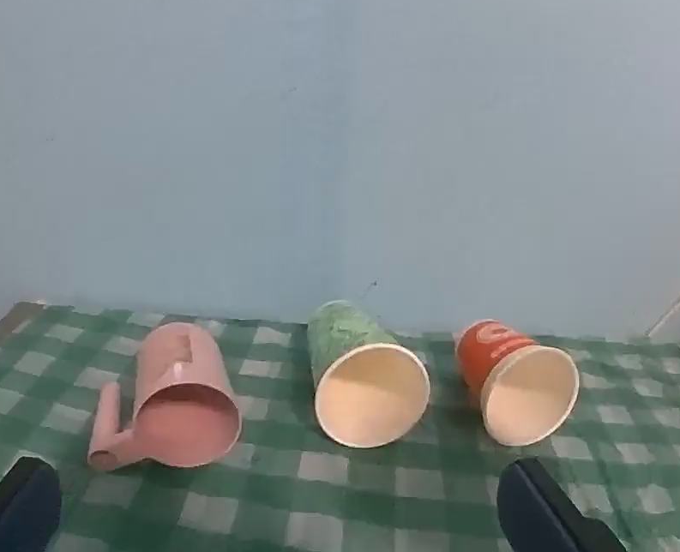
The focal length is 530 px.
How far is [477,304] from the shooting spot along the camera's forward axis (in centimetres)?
57.2

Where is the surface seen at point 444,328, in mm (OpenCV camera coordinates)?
(118, 58, 580)

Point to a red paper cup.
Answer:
[518,381]

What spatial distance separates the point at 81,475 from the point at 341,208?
0.344m

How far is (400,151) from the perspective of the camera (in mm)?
506

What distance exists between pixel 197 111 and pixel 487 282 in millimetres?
350

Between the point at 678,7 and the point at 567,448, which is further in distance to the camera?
the point at 678,7

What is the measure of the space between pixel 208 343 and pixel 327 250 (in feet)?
0.630

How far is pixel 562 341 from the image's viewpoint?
1.899 ft

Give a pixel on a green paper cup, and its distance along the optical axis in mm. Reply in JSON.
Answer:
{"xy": [364, 377], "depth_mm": 413}

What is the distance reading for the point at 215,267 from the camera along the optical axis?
21.29 inches

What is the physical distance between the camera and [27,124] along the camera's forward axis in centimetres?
46.9

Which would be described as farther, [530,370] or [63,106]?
[63,106]

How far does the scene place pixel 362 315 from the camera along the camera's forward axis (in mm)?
435

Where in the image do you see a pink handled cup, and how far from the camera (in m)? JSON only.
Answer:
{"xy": [181, 403], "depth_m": 0.361}

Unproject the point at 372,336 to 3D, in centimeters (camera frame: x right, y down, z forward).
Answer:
(2.4, 4.4, 38.2)

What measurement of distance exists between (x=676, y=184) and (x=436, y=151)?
303 mm

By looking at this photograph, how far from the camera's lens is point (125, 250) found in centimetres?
52.8

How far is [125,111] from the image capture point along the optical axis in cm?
47.4

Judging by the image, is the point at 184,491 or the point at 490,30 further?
the point at 490,30
